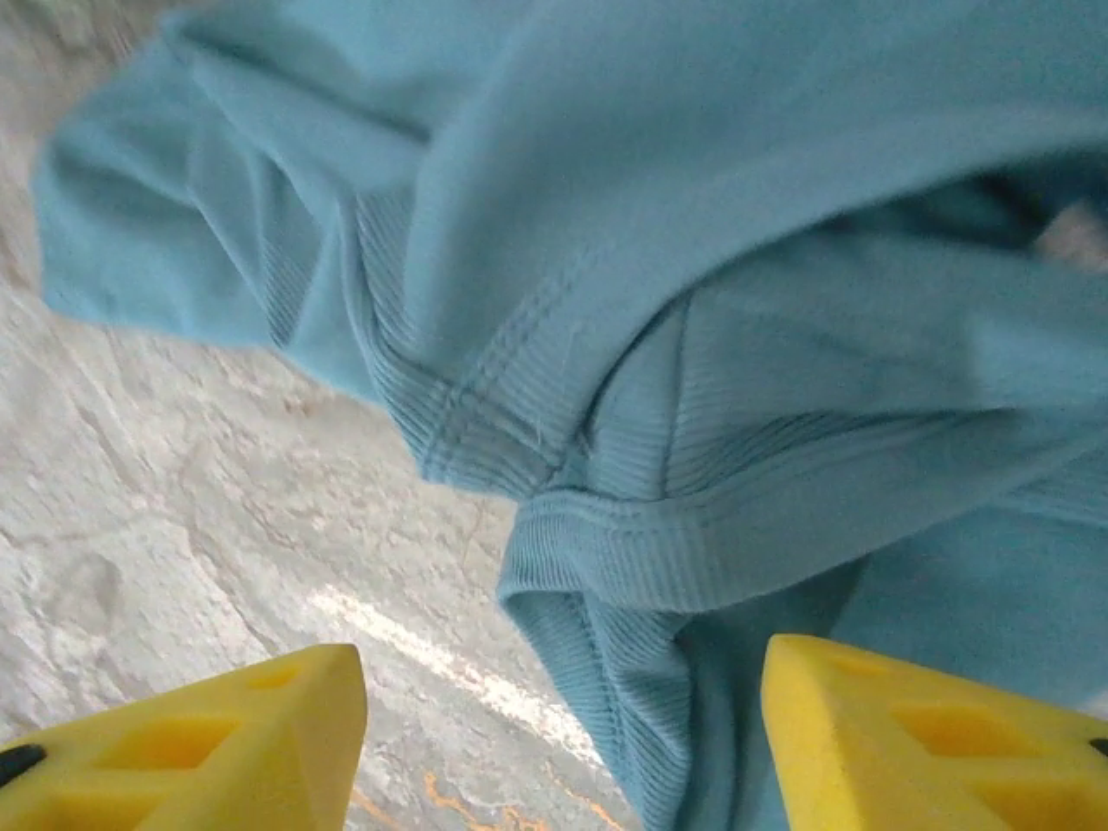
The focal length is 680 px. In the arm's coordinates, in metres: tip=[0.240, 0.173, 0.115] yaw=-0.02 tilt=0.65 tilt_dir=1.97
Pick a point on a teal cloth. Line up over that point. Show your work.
Teal cloth: at (679, 276)
Going straight down, the gripper lands at: (627, 624)
Gap right in the image ≈ 0.018 m
Gap up in the image ≈ 0.056 m
Image right, in the arm's axes = (cos(yaw), sin(yaw)) = (cos(-0.02), sin(-0.02)) = (1.000, -0.020)
Image up, in the arm's axes = (-sin(yaw), cos(yaw)) = (0.020, 1.000)
Move = gap right · image right + gap up · image up = 0.018 · (1.000, -0.020) + 0.056 · (0.020, 1.000) = (0.019, 0.056) m
New position = tip + move = (0.240, 0.173) + (0.019, 0.056) = (0.259, 0.229) m
Distance to move = √(0.019² + 0.056²) = 0.059 m
Lined up before the move (within 0.02 m)? 0.059 ≥ 0.02, so no
